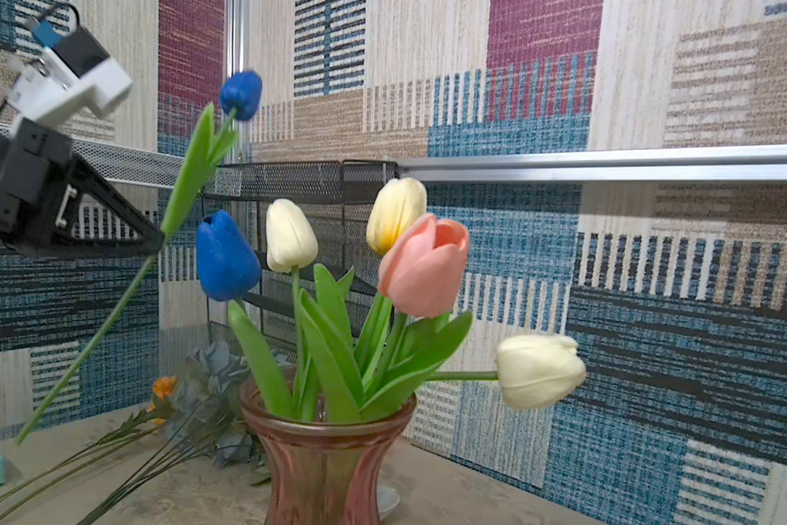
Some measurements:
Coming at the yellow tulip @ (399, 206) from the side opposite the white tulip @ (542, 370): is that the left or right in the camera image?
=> Left.
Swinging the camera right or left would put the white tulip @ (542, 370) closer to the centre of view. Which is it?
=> Right.
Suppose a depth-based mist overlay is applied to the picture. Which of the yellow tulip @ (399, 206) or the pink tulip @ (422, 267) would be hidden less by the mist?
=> The pink tulip.
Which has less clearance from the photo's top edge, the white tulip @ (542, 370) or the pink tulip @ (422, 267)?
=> The pink tulip.
